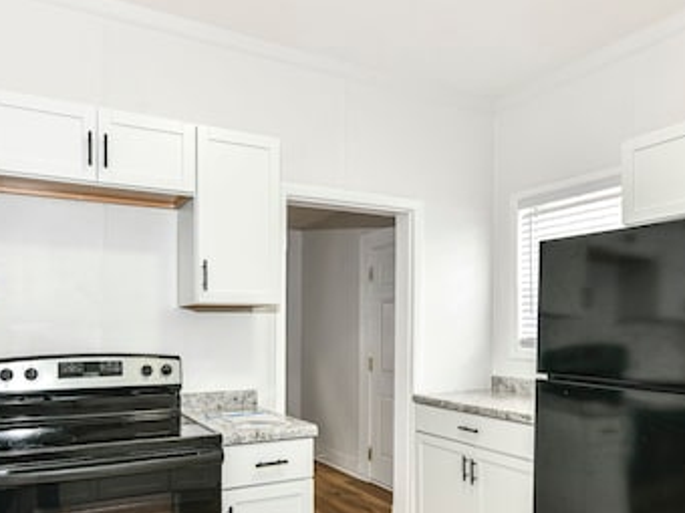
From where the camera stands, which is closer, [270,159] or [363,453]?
[270,159]

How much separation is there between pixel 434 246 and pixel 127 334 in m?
1.92

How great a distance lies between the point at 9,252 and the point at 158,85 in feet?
3.40

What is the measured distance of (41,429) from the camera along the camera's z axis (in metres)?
2.08

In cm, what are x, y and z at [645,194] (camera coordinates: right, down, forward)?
(126, -25, 263)

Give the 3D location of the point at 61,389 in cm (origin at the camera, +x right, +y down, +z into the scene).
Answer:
(-112, 53, 223)

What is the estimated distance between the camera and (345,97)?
339 centimetres

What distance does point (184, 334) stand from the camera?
2.73 metres

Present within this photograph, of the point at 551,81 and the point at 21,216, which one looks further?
the point at 551,81

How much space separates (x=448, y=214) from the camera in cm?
375

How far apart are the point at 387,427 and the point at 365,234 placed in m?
1.64

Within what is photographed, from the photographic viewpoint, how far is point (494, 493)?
116 inches

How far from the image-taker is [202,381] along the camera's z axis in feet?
9.05

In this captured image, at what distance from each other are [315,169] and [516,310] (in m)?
1.53

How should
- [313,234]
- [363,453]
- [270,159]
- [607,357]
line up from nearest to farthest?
1. [607,357]
2. [270,159]
3. [363,453]
4. [313,234]

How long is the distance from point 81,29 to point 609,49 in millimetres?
2610

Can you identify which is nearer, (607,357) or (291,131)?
(607,357)

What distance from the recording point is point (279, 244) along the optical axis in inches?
106

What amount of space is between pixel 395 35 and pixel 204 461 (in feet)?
7.40

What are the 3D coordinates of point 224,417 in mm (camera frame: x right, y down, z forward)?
(-534, 728, 2563)

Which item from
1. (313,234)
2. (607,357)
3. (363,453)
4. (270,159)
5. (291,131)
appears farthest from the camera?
(313,234)

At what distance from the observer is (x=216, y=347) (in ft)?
9.22

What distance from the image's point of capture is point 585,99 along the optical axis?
3.45 m
